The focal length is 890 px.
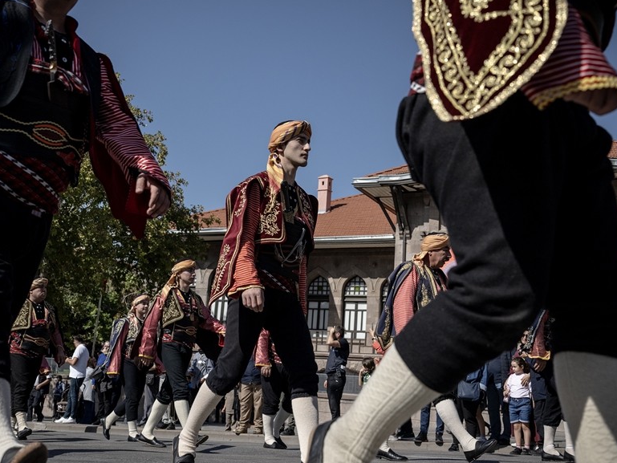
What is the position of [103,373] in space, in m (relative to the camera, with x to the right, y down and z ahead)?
(-4.43, 3.06, 18.87)

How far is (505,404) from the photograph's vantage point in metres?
16.5

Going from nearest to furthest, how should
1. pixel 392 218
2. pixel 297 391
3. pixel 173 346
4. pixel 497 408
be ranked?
pixel 297 391
pixel 173 346
pixel 497 408
pixel 392 218

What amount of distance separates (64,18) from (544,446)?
380 inches

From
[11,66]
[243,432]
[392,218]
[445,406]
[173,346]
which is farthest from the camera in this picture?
[392,218]

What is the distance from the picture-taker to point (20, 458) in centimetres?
250

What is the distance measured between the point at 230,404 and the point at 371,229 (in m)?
28.0

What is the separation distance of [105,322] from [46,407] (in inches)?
1006

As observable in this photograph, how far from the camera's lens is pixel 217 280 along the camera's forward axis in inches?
226

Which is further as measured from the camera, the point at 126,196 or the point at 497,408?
the point at 497,408

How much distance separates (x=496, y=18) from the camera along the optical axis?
2043mm

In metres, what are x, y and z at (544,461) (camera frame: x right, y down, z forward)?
(2.76, 2.70, 10.42)

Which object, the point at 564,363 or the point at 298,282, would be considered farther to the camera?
the point at 298,282

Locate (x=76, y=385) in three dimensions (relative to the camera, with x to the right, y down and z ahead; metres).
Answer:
(-5.91, 3.93, 22.28)

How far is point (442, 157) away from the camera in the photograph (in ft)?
7.03

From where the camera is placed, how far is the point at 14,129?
10.5 feet

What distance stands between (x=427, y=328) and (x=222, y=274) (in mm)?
3692

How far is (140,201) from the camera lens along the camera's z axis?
3.61 meters

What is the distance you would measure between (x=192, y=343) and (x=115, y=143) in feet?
26.1

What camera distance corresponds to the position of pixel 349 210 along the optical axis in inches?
2115

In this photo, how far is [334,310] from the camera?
5092 centimetres

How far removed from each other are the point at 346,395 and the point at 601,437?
81.8ft

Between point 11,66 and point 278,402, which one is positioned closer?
point 11,66
